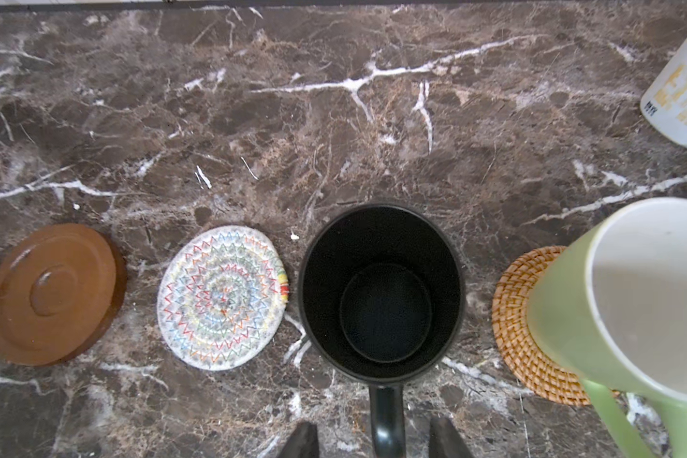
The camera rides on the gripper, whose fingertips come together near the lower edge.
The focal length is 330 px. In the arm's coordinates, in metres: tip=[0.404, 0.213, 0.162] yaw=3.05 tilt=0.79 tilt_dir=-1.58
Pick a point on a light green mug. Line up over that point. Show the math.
Light green mug: at (663, 309)
Going straight down, the gripper lands at: (385, 412)
Gap right in the image ≈ 0.160 m
Gap up in the image ≈ 0.050 m
Image right, in the arm's axes = (cos(yaw), sin(yaw)) = (cos(3.05), sin(3.05)) = (-0.996, 0.091)
Image up, in the arm's axes = (-sin(yaw), cos(yaw)) = (-0.091, -0.996)
Move = gap right × image right + gap up × image up = 0.160 × (-0.996, 0.091) + 0.050 × (-0.091, -0.996) = (-0.164, -0.035) m
Target = tip + move = (0.404, 0.213) + (-0.164, -0.035) = (0.240, 0.178) m
Length of the move = √((-0.164)² + (-0.035)²) = 0.168 m
Already lined up (within 0.02 m)? 0.168 ≥ 0.02, so no
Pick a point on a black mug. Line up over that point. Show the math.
Black mug: at (379, 285)
Going straight down, the gripper lands at: (385, 412)
Gap right in the image ≈ -0.008 m
Gap up in the image ≈ 0.075 m
Image right, in the arm's axes = (cos(yaw), sin(yaw)) = (cos(3.05), sin(3.05)) = (-0.996, 0.091)
Image up, in the arm's axes = (-sin(yaw), cos(yaw)) = (-0.091, -0.996)
Move = gap right × image right + gap up × image up = -0.008 × (-0.996, 0.091) + 0.075 × (-0.091, -0.996) = (0.001, -0.075) m
Target = tip + move = (0.404, 0.213) + (0.001, -0.075) = (0.405, 0.138) m
Length of the move = √(0.001² + (-0.075)²) = 0.075 m
Already lined up (within 0.02 m)? 0.075 ≥ 0.02, so no
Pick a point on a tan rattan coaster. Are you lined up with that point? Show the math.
Tan rattan coaster: at (550, 382)
Going straight down, the gripper lands at: (385, 412)
Gap right in the image ≈ 0.111 m
Gap up in the image ≈ 0.011 m
Image right, in the arm's axes = (cos(yaw), sin(yaw)) = (cos(3.05), sin(3.05)) = (-0.996, 0.091)
Image up, in the arm's axes = (-sin(yaw), cos(yaw)) = (-0.091, -0.996)
Move = gap right × image right + gap up × image up = 0.111 × (-0.996, 0.091) + 0.011 × (-0.091, -0.996) = (-0.112, -0.001) m
Target = tip + move = (0.404, 0.213) + (-0.112, -0.001) = (0.292, 0.212) m
Length of the move = √((-0.112)² + (-0.001)²) = 0.112 m
Lined up (within 0.02 m)? 0.112 ≥ 0.02, so no
